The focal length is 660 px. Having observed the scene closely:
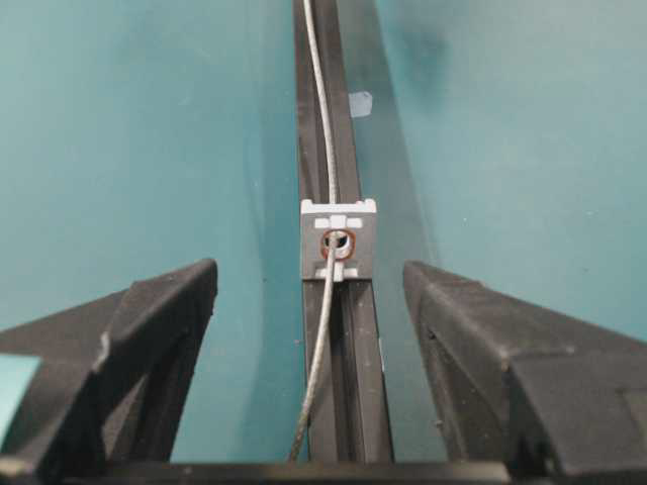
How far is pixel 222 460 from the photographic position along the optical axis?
18.9cm

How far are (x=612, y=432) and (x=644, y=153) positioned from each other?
0.239 metres

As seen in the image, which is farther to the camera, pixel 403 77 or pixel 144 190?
pixel 403 77

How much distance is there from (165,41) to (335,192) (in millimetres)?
174

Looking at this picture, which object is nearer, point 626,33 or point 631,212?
point 631,212

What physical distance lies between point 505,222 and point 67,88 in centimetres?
20.7

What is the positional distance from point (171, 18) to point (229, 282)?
18.5 cm

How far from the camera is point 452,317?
116mm

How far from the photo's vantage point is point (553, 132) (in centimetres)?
29.1

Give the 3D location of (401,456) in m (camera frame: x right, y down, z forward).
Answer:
(0.024, 0.059, 0.190)

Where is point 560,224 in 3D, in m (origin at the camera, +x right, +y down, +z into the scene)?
(0.093, -0.010, 0.254)

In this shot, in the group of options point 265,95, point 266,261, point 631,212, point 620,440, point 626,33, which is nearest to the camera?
point 620,440

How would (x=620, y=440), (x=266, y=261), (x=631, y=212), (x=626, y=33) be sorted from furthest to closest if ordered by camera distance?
(x=626, y=33)
(x=631, y=212)
(x=266, y=261)
(x=620, y=440)

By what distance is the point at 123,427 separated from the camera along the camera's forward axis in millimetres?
120

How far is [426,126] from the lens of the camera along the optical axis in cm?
29.3

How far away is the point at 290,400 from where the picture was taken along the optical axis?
201mm

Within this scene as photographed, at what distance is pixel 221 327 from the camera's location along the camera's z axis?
218 mm

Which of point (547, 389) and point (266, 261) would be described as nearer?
point (547, 389)

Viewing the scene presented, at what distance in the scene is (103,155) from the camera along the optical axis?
0.900 ft

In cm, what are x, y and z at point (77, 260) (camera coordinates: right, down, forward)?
(-8.7, 0.3, 23.6)

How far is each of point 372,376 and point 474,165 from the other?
0.461 feet

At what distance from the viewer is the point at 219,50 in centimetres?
32.9

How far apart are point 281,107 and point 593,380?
0.236 meters
